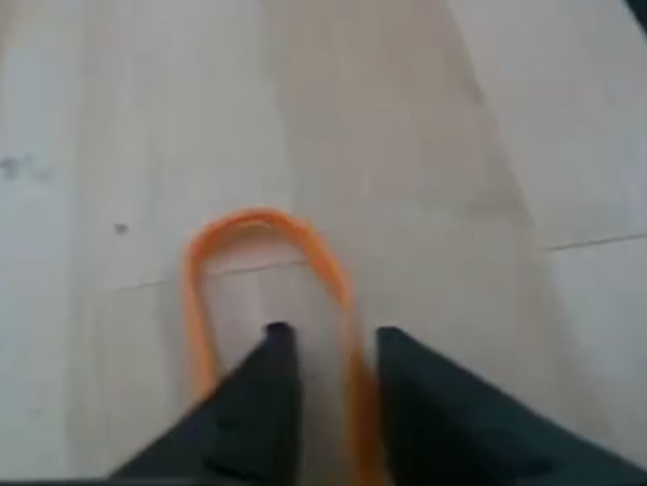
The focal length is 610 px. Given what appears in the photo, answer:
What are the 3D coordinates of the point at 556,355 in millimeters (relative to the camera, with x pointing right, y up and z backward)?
(34, -17, -92)

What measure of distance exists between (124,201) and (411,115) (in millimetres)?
52

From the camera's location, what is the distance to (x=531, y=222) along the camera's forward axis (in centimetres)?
10.0

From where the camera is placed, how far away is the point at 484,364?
0.091 metres

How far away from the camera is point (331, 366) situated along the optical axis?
3.59 inches

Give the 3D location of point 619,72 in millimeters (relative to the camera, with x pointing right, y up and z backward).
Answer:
(54, 31, -113)

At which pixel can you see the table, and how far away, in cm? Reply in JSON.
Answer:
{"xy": [15, 181], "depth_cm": 10.1}

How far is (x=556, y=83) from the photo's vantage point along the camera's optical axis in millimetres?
112

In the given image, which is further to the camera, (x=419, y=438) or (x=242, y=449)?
(x=419, y=438)

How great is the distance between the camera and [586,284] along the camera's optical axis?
96mm

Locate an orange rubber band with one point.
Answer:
[272,301]

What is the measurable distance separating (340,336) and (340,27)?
60 millimetres

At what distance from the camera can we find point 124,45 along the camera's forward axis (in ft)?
0.370

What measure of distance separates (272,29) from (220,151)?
0.028 meters

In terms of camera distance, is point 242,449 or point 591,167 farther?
point 591,167

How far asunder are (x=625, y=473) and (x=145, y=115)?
0.292 ft

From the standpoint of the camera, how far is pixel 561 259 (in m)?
0.097

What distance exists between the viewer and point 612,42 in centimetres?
11.6

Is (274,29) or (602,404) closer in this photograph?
(602,404)
